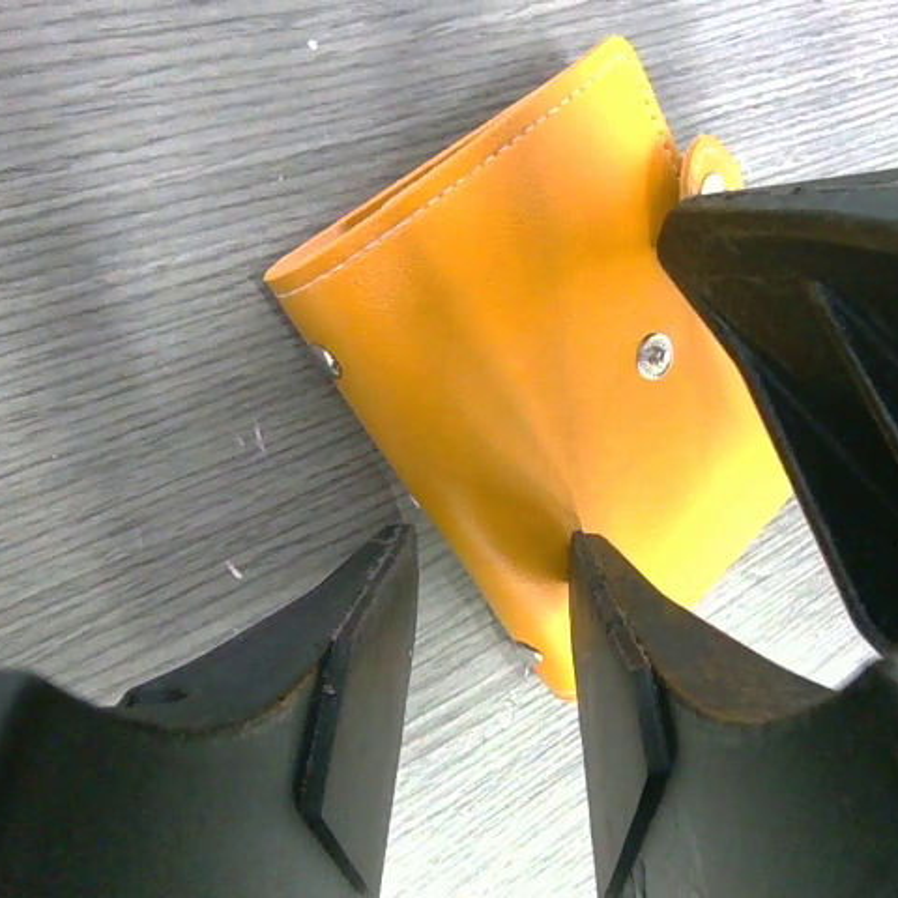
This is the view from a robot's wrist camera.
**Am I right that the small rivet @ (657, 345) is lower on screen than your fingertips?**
No.

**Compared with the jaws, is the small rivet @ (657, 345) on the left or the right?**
Going by the photo, right.

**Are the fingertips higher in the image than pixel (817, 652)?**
Yes.

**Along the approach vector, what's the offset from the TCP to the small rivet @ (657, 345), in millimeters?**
32 mm more.

